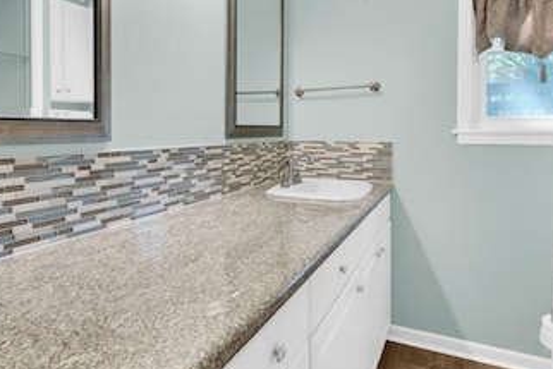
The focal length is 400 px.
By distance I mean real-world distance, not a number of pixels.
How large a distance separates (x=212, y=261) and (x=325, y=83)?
178 cm

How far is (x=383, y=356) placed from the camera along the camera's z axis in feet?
7.75

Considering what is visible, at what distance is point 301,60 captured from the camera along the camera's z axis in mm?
2489

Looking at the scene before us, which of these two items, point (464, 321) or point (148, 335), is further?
point (464, 321)

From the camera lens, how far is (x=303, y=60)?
8.16ft

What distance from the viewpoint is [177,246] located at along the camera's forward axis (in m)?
1.05

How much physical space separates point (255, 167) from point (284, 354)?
135cm

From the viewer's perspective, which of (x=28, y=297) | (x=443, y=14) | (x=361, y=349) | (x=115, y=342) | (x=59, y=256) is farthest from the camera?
(x=443, y=14)

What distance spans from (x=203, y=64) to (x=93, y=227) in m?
0.86

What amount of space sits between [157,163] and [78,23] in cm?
53

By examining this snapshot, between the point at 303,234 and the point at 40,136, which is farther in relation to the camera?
the point at 303,234

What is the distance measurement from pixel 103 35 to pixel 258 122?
1.14m

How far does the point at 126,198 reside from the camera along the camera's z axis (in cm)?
122

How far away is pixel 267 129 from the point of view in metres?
2.23

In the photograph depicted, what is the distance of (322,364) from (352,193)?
1119 millimetres

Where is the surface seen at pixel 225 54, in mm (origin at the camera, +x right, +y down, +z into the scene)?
(-251, -619, 1796)

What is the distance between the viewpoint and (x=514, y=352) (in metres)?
2.29

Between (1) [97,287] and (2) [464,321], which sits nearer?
(1) [97,287]

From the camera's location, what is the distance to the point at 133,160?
1.24m

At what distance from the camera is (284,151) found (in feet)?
8.26

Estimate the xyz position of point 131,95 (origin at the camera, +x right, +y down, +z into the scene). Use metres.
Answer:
(-0.49, -0.30, 1.24)

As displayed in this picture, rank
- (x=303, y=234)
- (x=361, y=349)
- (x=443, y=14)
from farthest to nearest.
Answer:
(x=443, y=14) > (x=361, y=349) > (x=303, y=234)

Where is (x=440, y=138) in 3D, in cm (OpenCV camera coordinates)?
(85, -27, 227)
